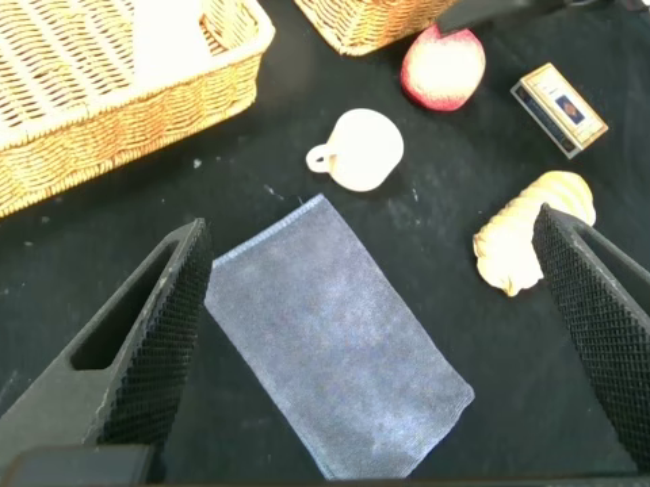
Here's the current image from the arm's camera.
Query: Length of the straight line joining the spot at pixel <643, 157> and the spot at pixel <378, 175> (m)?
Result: It comes to 0.358 meters.
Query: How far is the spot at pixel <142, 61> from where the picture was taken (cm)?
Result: 30.1 centimeters from the camera.
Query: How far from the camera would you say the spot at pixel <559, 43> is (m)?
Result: Looks like 0.517 meters.
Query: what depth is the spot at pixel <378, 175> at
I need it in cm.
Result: I'd say 33.0 centimeters.
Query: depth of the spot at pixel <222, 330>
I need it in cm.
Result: Close to 27.7 centimeters.
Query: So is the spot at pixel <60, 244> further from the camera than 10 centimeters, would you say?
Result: Yes.
